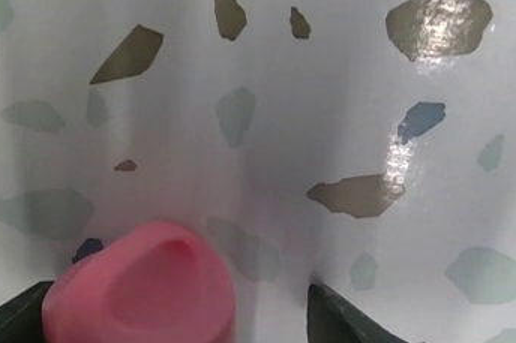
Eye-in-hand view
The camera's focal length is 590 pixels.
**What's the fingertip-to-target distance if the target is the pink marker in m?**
0.036 m.

